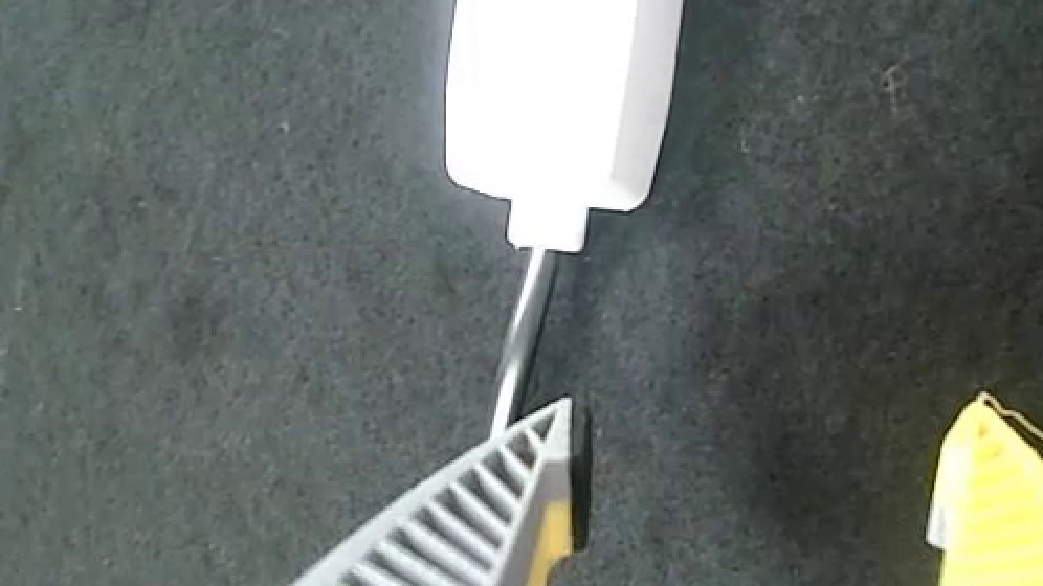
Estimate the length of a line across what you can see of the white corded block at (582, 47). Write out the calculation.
Physical size ≈ 3.4 cm
Opposite edges: (452, 30), (674, 59)
Size in pixels = sqrt((674 - 452)^2 + (59 - 30)^2) = 224 px
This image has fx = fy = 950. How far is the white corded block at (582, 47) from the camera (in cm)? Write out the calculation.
Depth = focal length * physical size / size in pixels = 950 * 3.4 / 224 = 14.4 cm
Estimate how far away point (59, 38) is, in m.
0.203
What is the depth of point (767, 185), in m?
0.142
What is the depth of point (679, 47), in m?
0.149
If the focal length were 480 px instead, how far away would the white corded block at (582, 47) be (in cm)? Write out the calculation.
Depth = focal length * physical size / size in pixels = 480 * 3.4 / 224 = 7.3 cm
